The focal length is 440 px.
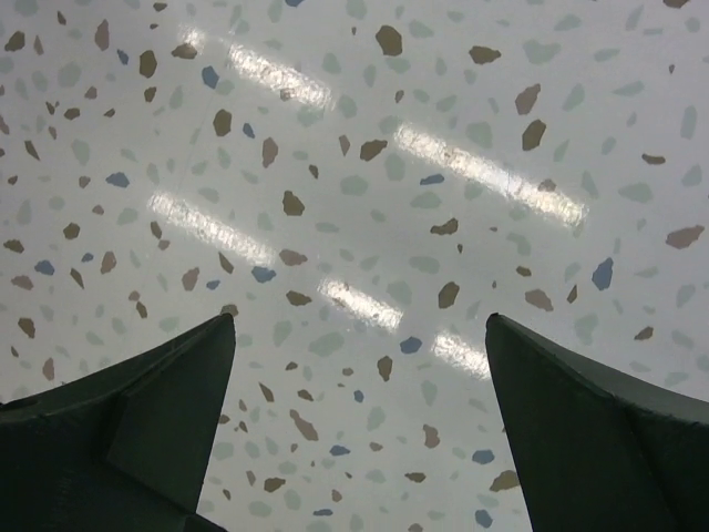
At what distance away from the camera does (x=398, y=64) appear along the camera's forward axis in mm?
288

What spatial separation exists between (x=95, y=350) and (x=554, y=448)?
376mm

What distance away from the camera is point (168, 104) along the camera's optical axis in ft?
1.040

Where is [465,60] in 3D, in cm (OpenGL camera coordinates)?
(6.7, 13.8, -28.1)

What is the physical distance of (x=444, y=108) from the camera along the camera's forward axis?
0.288 meters

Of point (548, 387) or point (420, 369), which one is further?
point (420, 369)

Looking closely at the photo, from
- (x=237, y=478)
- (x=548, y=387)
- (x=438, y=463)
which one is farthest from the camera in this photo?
(x=237, y=478)

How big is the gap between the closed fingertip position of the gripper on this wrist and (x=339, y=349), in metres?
0.183

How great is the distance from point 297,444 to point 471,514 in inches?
5.69

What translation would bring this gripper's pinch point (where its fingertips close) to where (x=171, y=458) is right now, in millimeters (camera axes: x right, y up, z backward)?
(-43, -25, 49)

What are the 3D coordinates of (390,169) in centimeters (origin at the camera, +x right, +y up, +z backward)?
(1.9, 7.1, -30.0)

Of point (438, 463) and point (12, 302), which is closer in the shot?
point (438, 463)

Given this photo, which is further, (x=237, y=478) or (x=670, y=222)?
(x=237, y=478)

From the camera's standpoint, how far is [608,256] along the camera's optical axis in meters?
0.286

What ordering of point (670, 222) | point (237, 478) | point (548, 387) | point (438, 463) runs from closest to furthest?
point (548, 387)
point (670, 222)
point (438, 463)
point (237, 478)

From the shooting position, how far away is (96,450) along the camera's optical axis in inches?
2.87

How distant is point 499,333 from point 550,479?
0.154 feet

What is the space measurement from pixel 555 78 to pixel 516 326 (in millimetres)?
216

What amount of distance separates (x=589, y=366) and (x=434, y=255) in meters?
0.210

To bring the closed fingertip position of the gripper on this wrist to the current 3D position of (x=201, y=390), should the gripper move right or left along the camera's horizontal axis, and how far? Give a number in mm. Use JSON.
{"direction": "left", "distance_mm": 43}

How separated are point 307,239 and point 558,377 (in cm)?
24.2

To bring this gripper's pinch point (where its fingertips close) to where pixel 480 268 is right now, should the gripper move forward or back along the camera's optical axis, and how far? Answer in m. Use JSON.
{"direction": "forward", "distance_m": 0.151}

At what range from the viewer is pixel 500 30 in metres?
0.275

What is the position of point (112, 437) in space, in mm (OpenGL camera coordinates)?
(-45, -29, -77)

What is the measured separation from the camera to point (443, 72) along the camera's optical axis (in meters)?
0.285

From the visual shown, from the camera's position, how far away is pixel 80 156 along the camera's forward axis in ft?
1.099

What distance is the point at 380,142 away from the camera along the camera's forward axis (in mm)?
298
